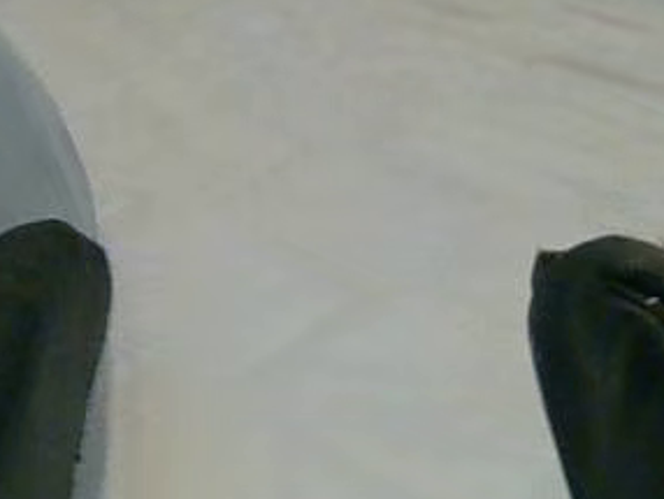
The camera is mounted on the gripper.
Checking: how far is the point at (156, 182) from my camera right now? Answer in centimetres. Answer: 48.8 cm.
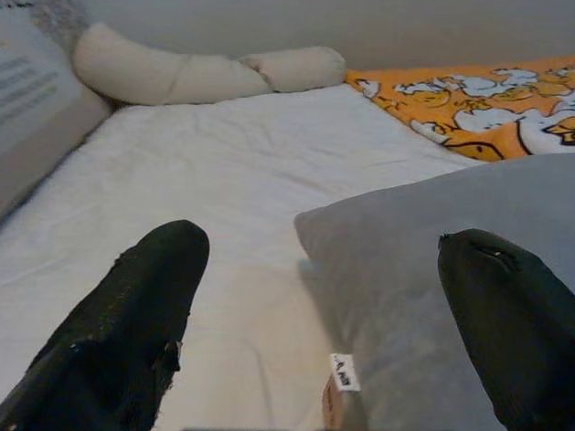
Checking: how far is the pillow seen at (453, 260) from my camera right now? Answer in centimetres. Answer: 9.3 cm.
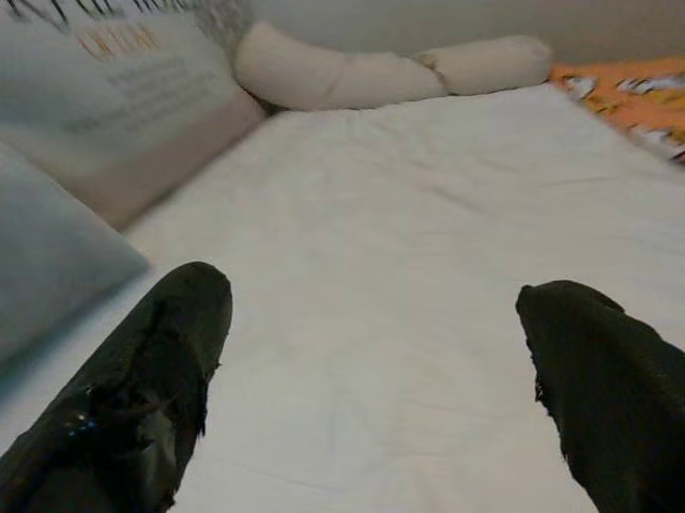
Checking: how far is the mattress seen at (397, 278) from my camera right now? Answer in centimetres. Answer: 43.2 cm.
